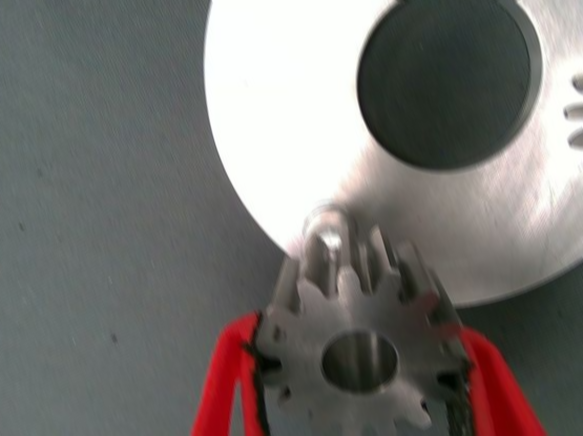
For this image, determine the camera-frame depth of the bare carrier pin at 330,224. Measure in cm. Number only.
11

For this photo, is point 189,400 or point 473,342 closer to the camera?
point 473,342

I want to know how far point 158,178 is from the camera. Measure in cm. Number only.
13

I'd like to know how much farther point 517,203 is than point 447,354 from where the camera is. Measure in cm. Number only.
4

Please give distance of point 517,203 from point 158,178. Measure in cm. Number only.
11

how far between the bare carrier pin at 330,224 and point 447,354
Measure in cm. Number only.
5

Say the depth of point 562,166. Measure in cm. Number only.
11

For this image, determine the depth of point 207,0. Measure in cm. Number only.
12

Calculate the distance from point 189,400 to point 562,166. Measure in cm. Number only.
15

